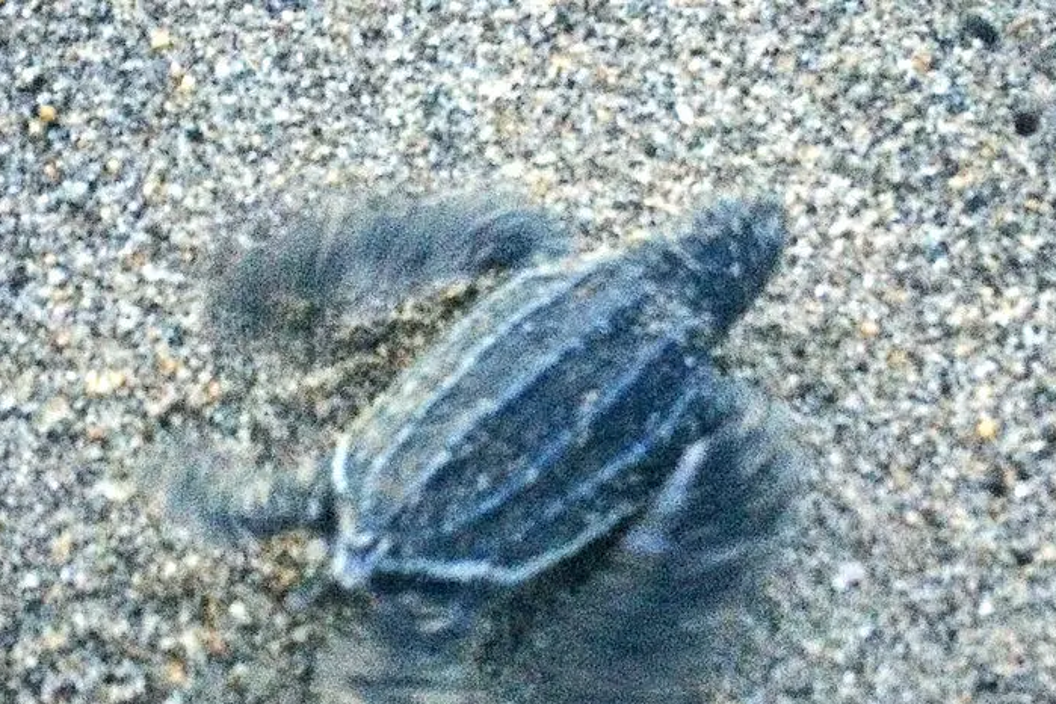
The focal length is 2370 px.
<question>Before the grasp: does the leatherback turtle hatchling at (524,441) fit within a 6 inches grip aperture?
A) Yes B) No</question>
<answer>A</answer>
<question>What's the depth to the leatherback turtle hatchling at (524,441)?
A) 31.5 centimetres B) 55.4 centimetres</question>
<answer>A</answer>
